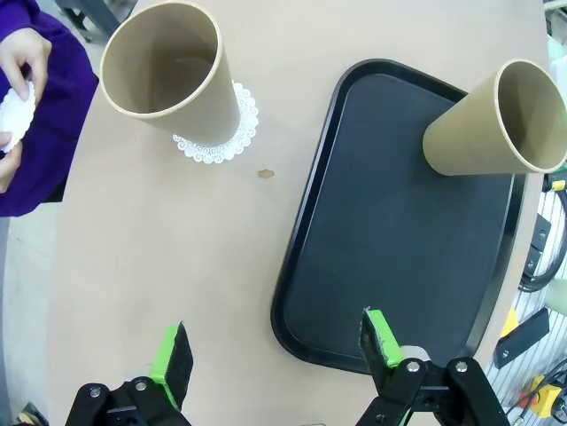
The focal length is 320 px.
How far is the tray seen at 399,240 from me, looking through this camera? Roughly 0.332 m.
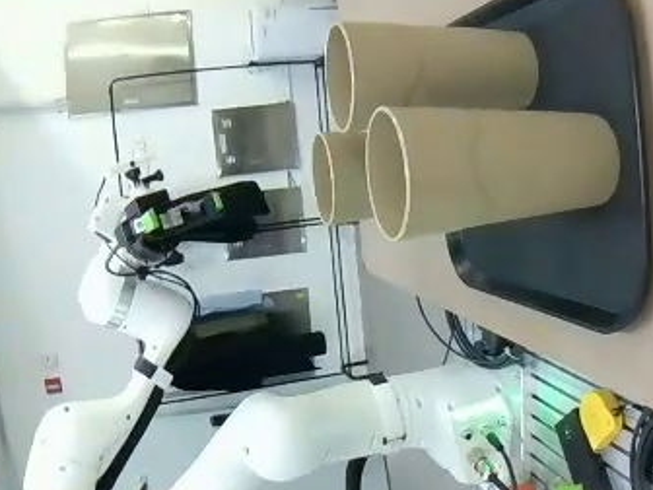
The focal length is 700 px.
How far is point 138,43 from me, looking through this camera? Roughly 4.165 m.
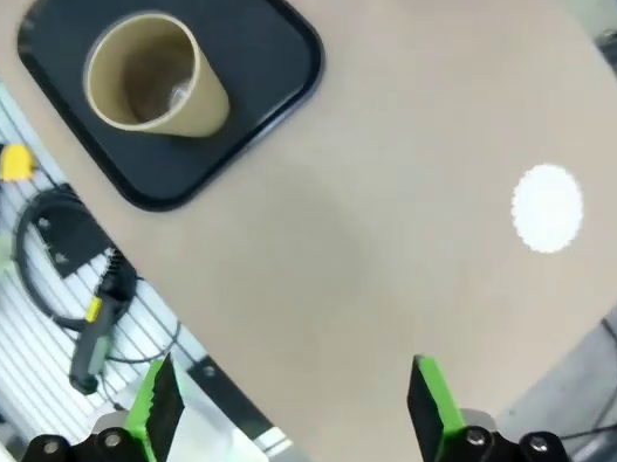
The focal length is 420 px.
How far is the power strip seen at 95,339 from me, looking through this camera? Roughly 0.552 m.
